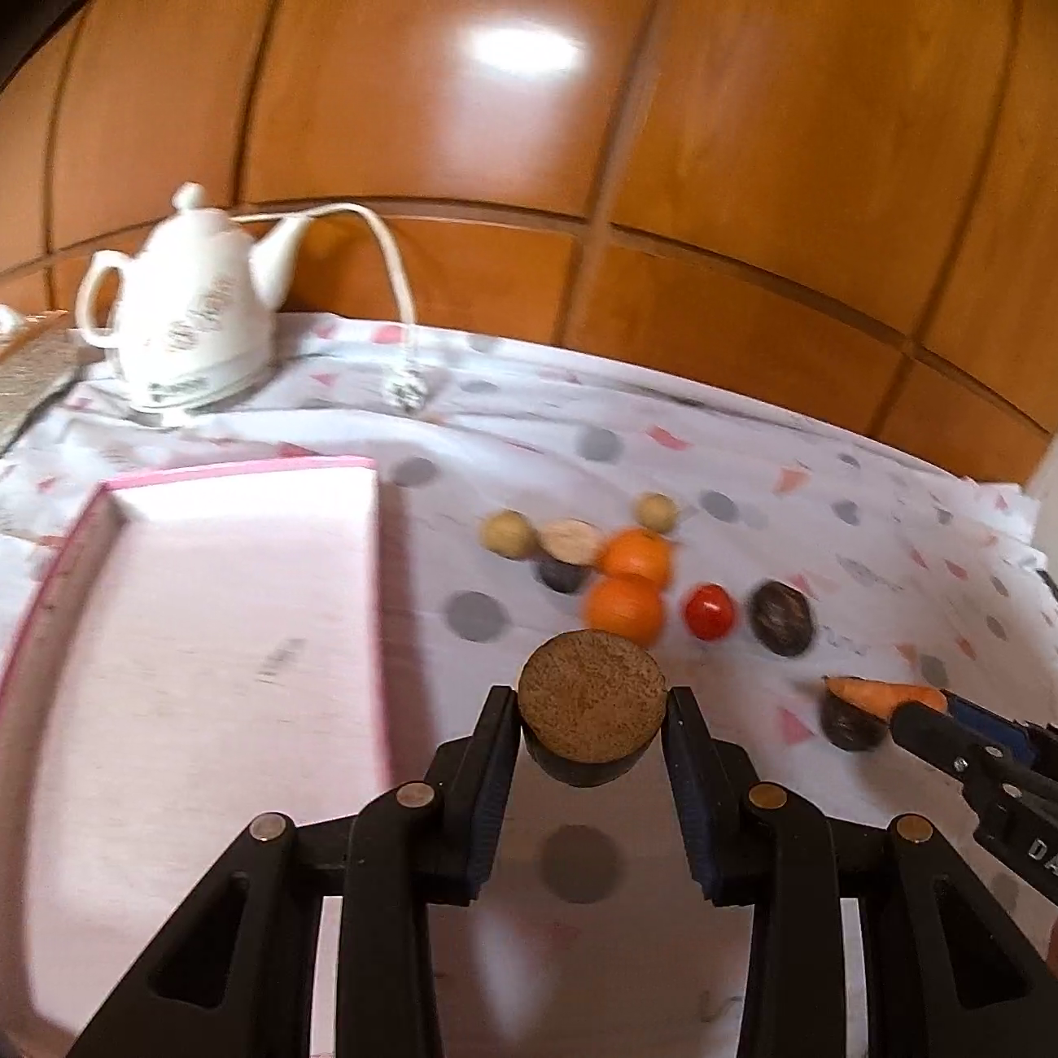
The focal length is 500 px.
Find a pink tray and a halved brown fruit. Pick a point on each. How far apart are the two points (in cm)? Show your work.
Pink tray: at (211, 652), depth ~ 17.1 cm
Halved brown fruit: at (593, 701), depth ~ 10.8 cm
Gap in the image plane ~ 16.5 cm
Depth gap = 17.1 - 10.8 = 6.3 cm
Total distance = sqrt(gap in the image plane**2 + depth gap**2) = sqrt(16.5**2 + 6.3**2) = 17.7 cm
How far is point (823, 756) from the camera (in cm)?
21.6
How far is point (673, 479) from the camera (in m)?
0.368
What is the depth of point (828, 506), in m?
0.402
